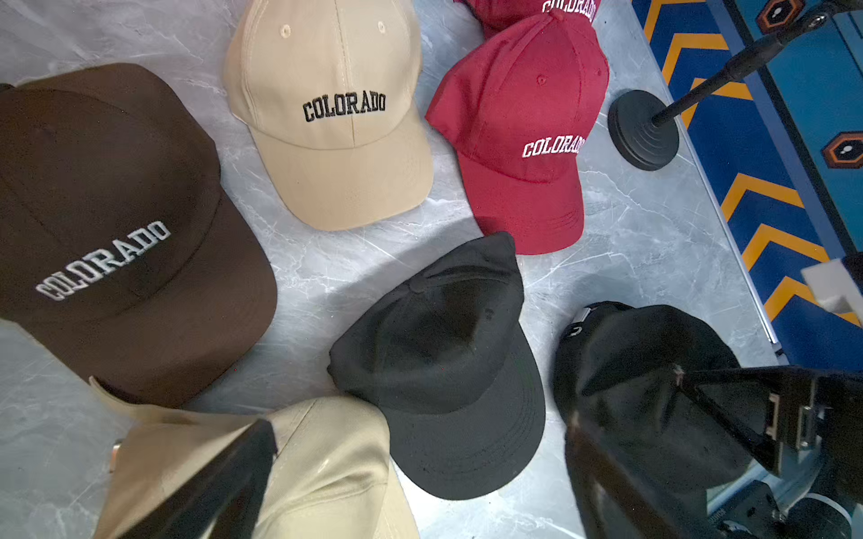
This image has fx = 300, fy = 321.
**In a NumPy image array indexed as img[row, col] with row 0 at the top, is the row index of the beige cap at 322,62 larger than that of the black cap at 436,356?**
no

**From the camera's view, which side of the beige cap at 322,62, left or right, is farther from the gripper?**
left

